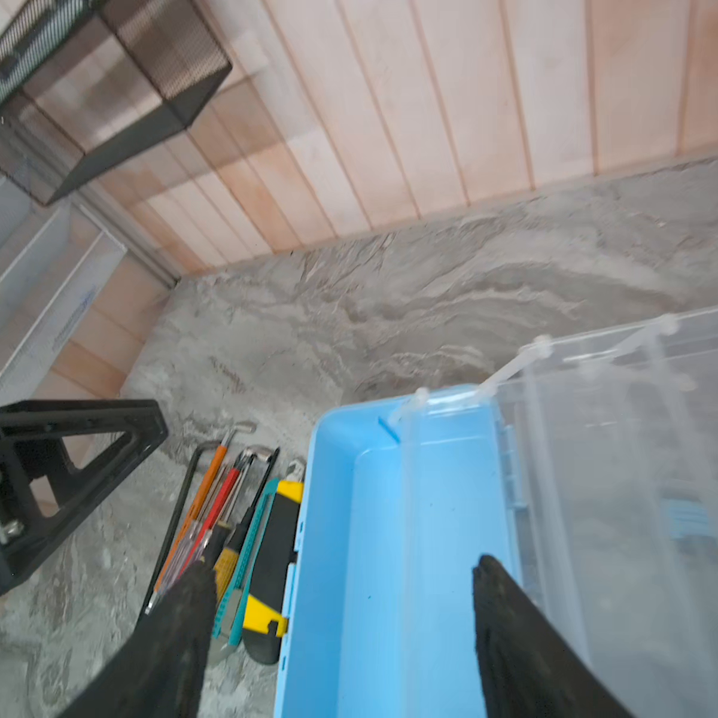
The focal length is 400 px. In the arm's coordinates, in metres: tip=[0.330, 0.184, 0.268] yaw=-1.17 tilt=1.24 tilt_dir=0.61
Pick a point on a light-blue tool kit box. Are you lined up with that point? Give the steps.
Light-blue tool kit box: at (688, 472)
Going straight down, the gripper lands at: (534, 668)
Error right in the picture ≈ 0.128 m
Error up in the picture ≈ 0.094 m
Picture right, in the arm's axes = (cos(yaw), sin(yaw)) = (cos(-1.17), sin(-1.17)) = (0.390, -0.921)
Picture up, in the arm's axes = (-sin(yaw), cos(yaw)) = (0.921, 0.390)
Move = error right × picture right + error up × picture up = 0.128 × (0.390, -0.921) + 0.094 × (0.921, 0.390) = (0.136, -0.081) m
Goal = tip + move = (0.330, 0.184) + (0.136, -0.081) = (0.466, 0.103) m
Distance to move = √(0.136² + (-0.081)²) = 0.158 m
Lined up (within 0.02 m)? 0.158 ≥ 0.02, so no
